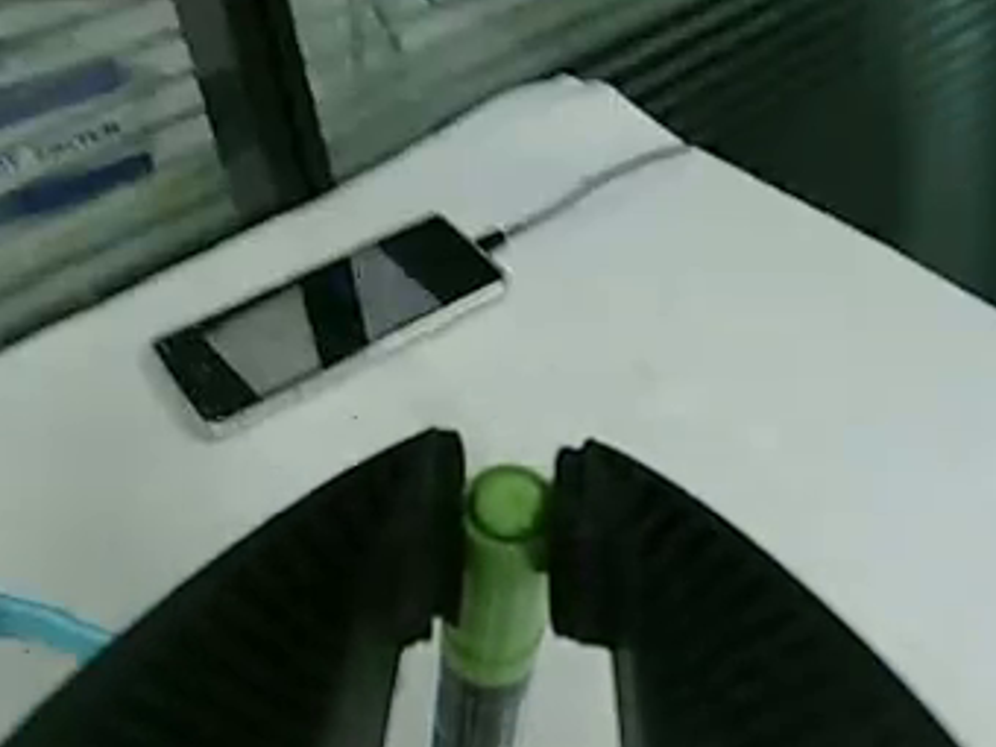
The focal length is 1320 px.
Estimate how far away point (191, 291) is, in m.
0.692
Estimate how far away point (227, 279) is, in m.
0.695
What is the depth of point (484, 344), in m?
0.638
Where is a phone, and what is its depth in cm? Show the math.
Location: (332, 323)
Opposite edges: (179, 387), (480, 243)
Span in the image = √((480 − 179)² + (387 − 243)²) = 334 px
Actual span ≈ 16.7 cm
Distance = focal length × actual span ÷ span in the image = 1320 × 16.7 ÷ 334 = 66.0 cm
